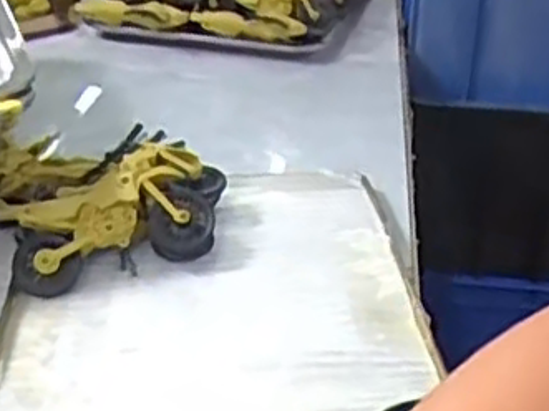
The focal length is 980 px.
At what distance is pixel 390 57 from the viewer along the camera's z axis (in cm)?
100.7

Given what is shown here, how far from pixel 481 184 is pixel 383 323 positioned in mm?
707

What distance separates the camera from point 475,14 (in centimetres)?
106.9

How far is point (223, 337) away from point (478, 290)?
742mm

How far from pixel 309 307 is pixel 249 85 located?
392 mm

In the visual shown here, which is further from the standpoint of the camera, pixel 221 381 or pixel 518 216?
pixel 518 216

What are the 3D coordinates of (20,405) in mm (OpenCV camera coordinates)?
(-126, 99, 496)

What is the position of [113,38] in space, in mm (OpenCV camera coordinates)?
(-157, -163, 978)

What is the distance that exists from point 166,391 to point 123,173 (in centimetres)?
15.3

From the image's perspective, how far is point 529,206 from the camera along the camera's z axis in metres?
1.255

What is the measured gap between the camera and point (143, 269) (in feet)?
1.987

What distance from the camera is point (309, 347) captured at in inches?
21.43

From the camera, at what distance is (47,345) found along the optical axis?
1.782 ft

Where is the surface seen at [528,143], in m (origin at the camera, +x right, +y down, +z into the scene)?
(0.306, -0.075, 1.171)

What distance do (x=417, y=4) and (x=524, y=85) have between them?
16.7cm

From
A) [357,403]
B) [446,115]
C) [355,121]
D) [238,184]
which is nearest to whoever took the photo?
[357,403]

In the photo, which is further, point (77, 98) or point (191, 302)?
point (77, 98)

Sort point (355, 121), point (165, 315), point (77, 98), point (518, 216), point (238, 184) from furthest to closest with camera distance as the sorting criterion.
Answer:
1. point (518, 216)
2. point (77, 98)
3. point (355, 121)
4. point (238, 184)
5. point (165, 315)

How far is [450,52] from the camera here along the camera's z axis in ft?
3.530

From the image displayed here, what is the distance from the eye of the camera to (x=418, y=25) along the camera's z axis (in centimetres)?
106.3

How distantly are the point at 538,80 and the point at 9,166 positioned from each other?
25.09 inches

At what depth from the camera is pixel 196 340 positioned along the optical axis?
54.3 cm

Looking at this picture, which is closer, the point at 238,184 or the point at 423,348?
the point at 423,348
